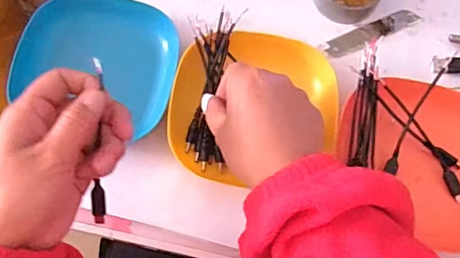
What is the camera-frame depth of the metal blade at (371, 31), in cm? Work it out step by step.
Edges: (326, 54), (413, 12)
True span across the line of sight ≈ 9.2 cm
Apparent span = √((413 − 326)² + (54 − 12)²) = 97 px
Focal length ≈ 500 px
Depth = focal length × true span / apparent span = 500 × 9.2 / 97 = 47.4 cm
